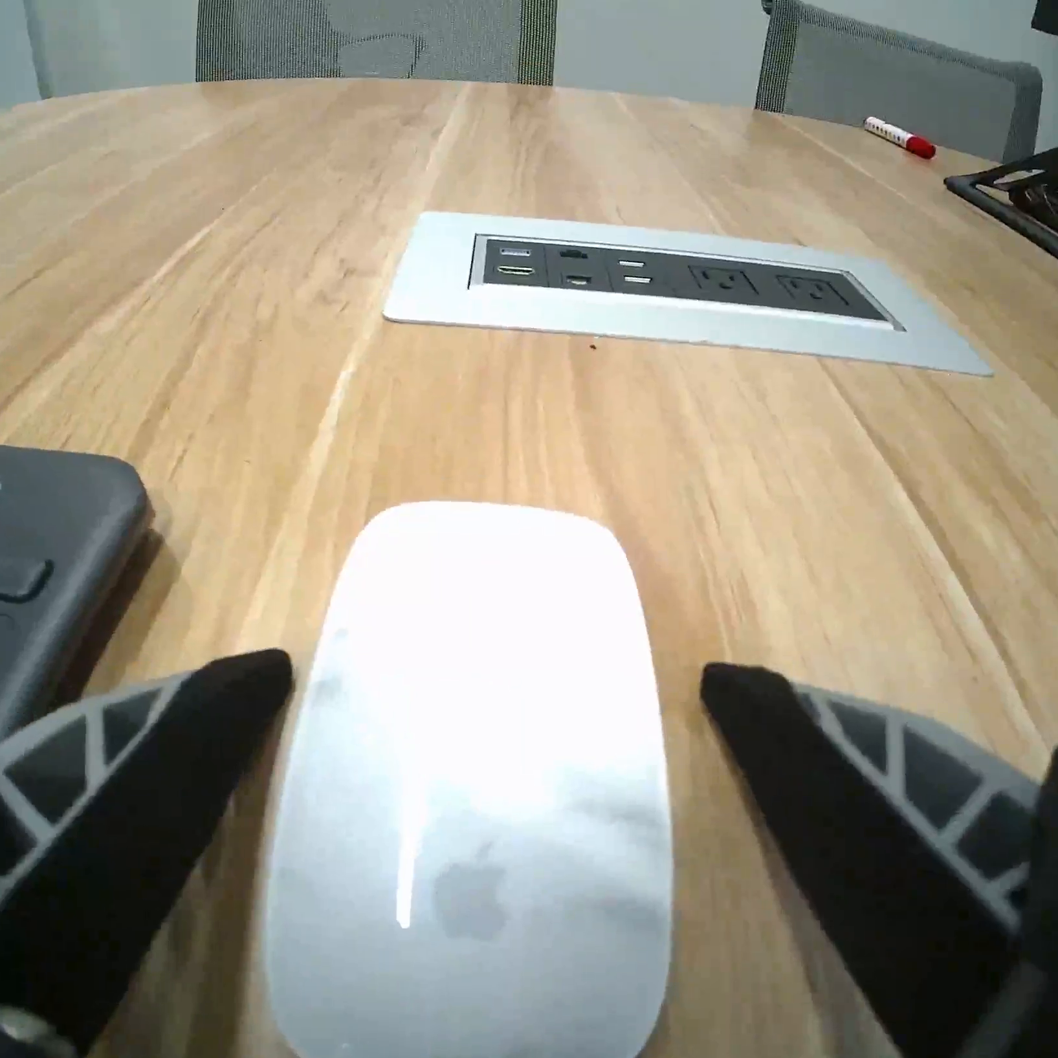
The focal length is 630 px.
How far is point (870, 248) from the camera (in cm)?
33.9
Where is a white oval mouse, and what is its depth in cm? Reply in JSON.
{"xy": [471, 870], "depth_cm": 8.4}
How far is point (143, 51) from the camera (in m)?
2.04
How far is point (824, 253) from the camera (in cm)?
32.0
